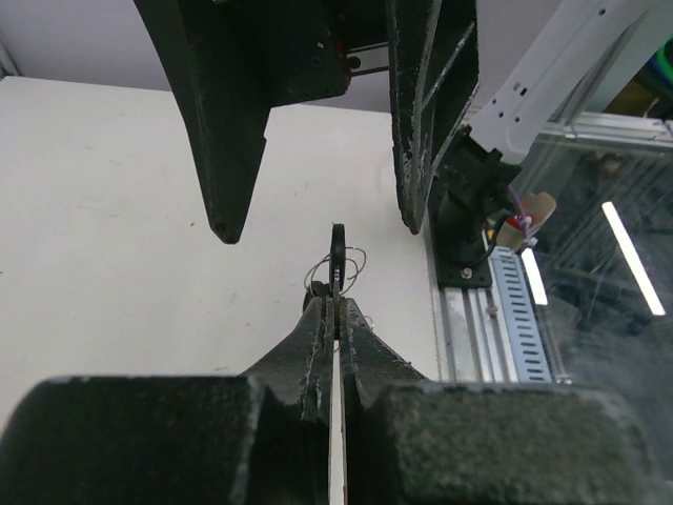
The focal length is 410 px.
The distance from the camera to the spot at <281, 346> comes out to 4 inches.
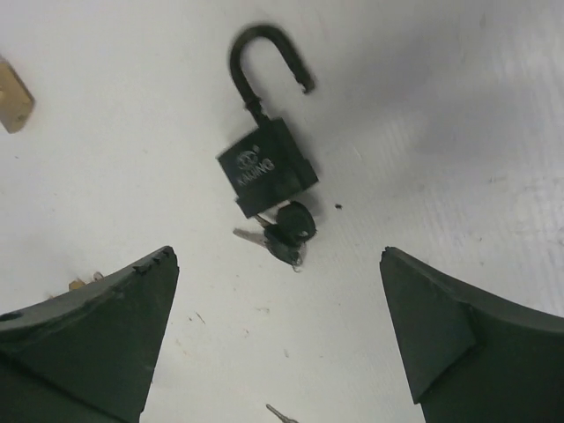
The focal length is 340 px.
The distance from the camera to the spot at <304, 208> comes out to 9 inches.
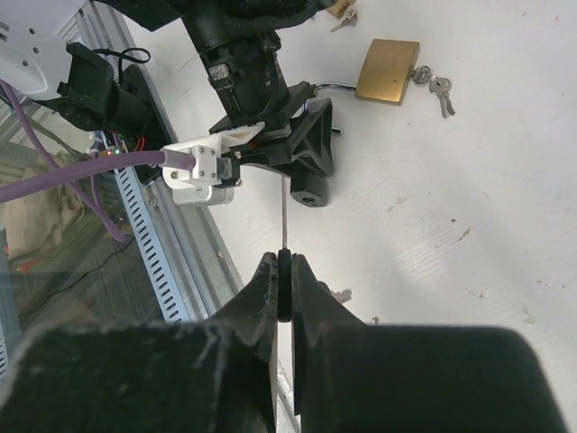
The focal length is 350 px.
The distance from the camera to the spot at <67, 201> comes out to 33 inches.
